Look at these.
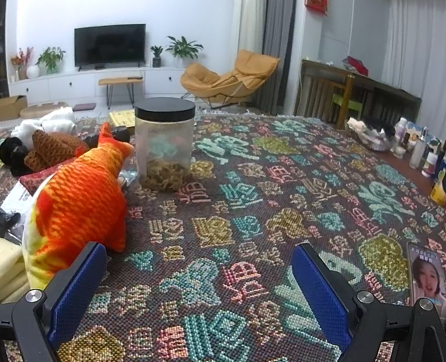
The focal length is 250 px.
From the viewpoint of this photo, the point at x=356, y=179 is 0.459 metres away.
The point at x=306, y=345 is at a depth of 0.173 metres.
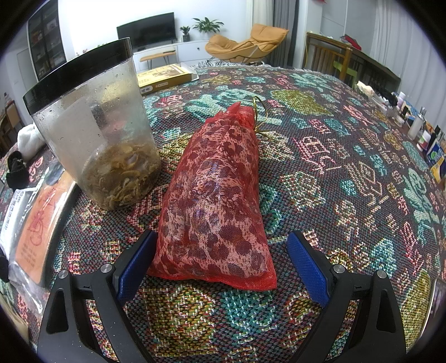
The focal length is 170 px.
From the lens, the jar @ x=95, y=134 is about 0.078 metres away.
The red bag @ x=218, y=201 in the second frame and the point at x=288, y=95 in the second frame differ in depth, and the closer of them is the red bag @ x=218, y=201 in the second frame.
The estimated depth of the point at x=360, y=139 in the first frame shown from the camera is 0.897 metres.
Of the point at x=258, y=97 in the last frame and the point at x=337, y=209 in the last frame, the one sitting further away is the point at x=258, y=97 in the last frame.
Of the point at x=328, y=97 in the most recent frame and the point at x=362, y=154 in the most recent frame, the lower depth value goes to the point at x=362, y=154 in the most recent frame.
